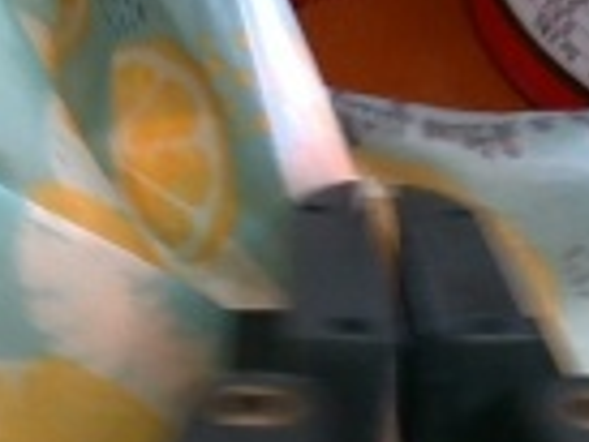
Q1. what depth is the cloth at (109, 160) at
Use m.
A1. I'd estimate 0.107 m.

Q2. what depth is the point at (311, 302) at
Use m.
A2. I'd estimate 0.084 m.

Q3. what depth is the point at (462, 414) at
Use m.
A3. I'd estimate 0.080 m.

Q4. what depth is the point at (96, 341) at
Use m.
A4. I'd estimate 0.099 m.

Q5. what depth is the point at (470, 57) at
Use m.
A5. I'd estimate 0.144 m.

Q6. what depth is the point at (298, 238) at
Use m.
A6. I'd estimate 0.095 m.

